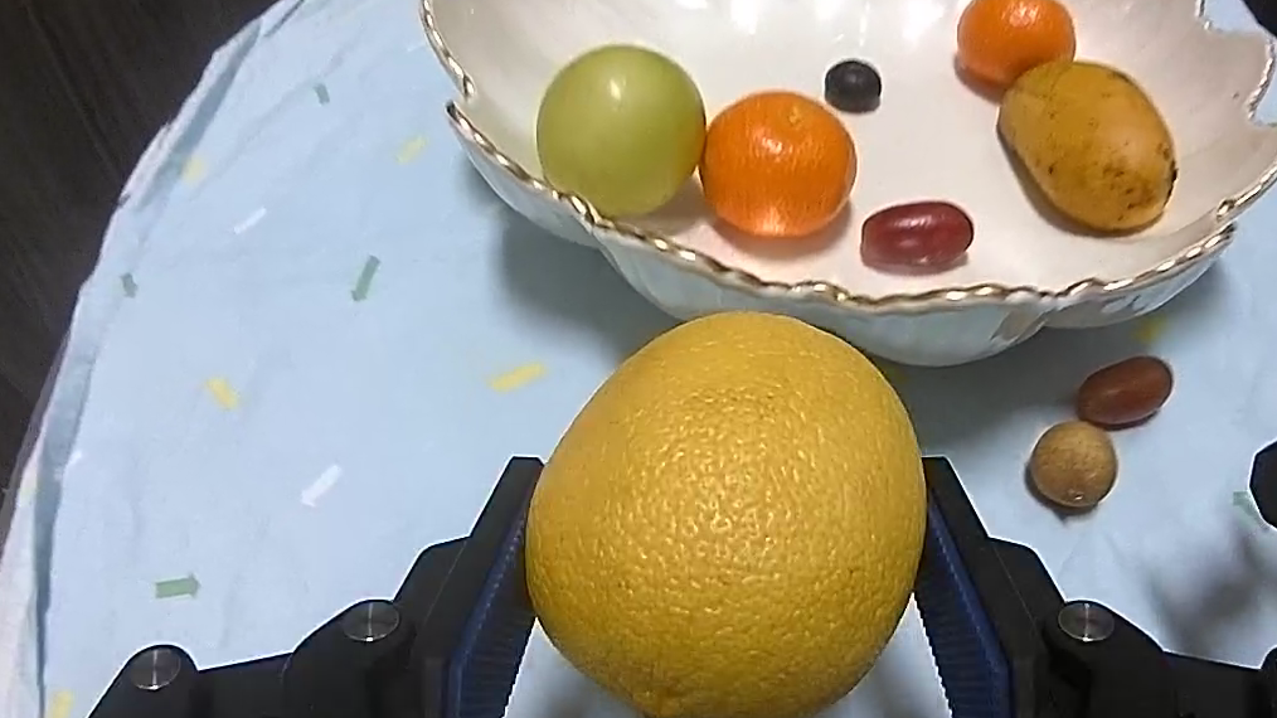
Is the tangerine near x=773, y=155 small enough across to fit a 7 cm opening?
yes

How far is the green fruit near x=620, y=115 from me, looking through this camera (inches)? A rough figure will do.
8 in

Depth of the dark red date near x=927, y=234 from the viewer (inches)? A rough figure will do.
9 in

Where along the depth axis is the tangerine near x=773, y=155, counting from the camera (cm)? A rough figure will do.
21 cm

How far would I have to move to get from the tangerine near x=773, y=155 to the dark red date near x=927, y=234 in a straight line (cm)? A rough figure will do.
5 cm

